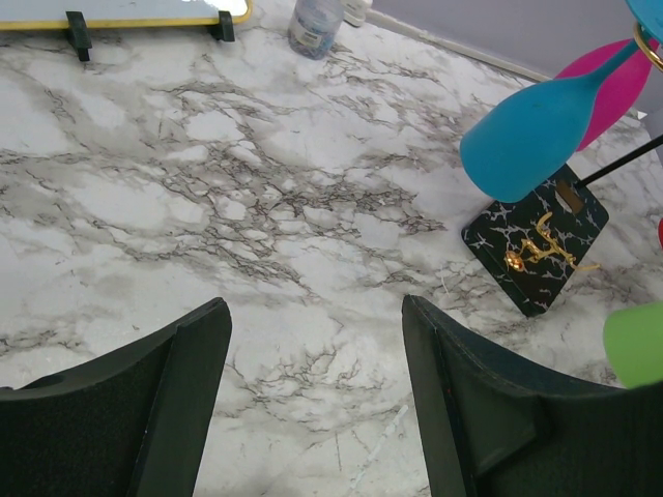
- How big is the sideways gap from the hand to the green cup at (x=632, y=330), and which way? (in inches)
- Right 10.1 inches.
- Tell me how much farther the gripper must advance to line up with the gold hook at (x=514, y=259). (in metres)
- Approx. 0.228 metres.
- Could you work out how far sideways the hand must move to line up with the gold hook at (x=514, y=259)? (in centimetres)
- Right 22.8 centimetres.
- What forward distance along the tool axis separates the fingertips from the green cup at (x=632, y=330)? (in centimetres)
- Approx. 8.2 centimetres.
